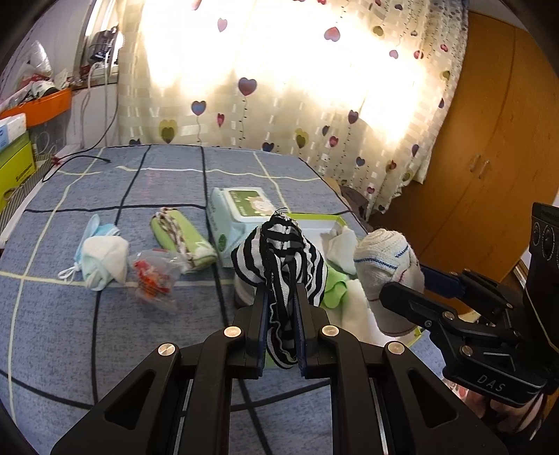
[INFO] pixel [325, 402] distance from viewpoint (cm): 18.2
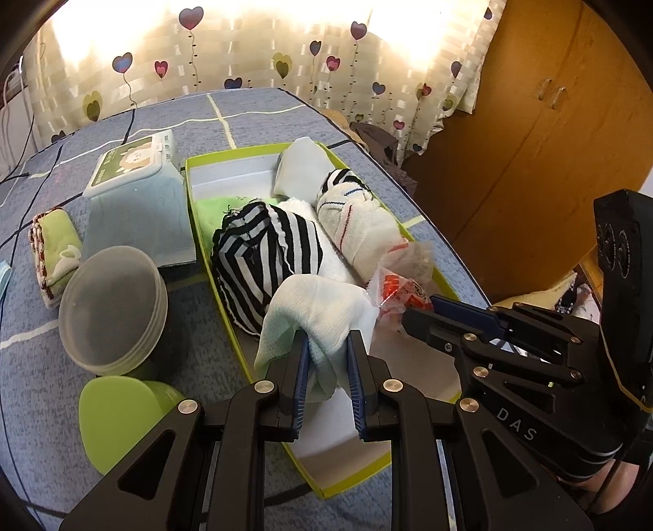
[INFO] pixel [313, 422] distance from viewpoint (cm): 13.2
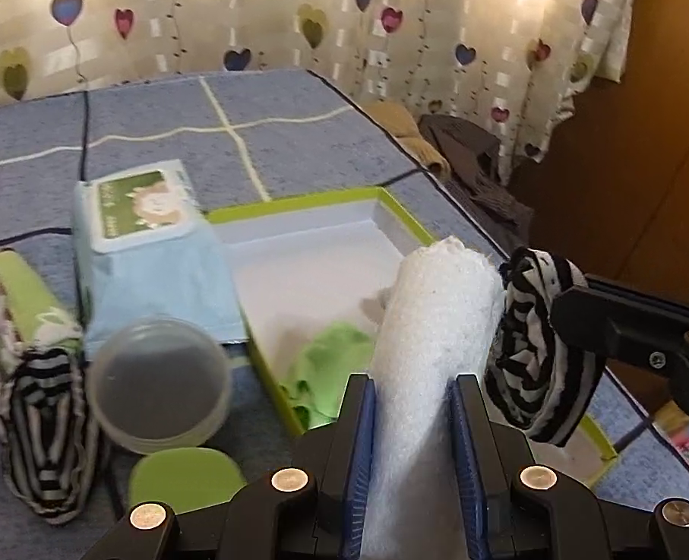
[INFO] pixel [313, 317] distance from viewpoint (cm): 31.6
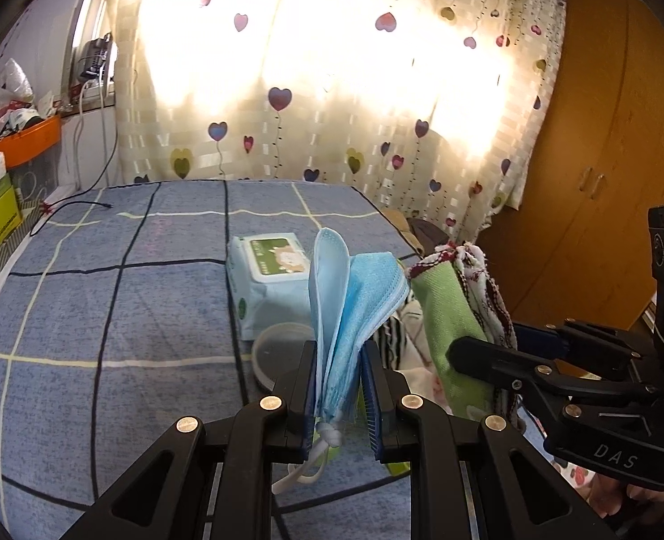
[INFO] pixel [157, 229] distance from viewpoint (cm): 39.9
